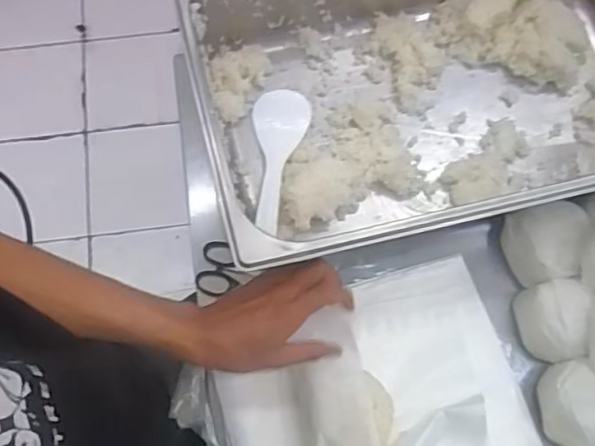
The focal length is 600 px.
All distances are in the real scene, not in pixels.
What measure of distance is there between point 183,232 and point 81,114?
46.6 cm

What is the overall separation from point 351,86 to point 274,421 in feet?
1.271

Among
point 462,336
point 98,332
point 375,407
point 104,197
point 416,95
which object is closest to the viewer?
point 98,332

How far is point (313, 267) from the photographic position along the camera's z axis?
54.1 centimetres

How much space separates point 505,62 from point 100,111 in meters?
1.220

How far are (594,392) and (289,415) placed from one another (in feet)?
0.929

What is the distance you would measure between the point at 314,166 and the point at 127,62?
3.970 feet

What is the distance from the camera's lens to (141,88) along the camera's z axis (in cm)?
163.9

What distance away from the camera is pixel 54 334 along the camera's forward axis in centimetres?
43.4

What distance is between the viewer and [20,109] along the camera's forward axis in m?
1.633

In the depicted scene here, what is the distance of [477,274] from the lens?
2.159 ft

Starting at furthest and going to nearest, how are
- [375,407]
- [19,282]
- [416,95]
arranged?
[416,95] → [375,407] → [19,282]

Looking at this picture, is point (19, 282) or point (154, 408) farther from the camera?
point (154, 408)

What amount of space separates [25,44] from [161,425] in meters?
1.454

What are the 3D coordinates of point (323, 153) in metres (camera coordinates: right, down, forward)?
(0.029, -0.079, 0.670)

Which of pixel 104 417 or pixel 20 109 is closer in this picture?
pixel 104 417

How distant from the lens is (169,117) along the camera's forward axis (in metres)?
1.606

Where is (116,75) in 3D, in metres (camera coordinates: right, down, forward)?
(-0.520, -0.424, 1.663)

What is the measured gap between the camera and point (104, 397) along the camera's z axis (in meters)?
0.594

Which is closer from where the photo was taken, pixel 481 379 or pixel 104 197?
pixel 481 379

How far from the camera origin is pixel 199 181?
1.552 meters

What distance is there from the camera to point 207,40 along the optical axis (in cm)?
66.2

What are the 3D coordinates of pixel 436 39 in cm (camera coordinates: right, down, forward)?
(16.7, -22.2, 72.4)
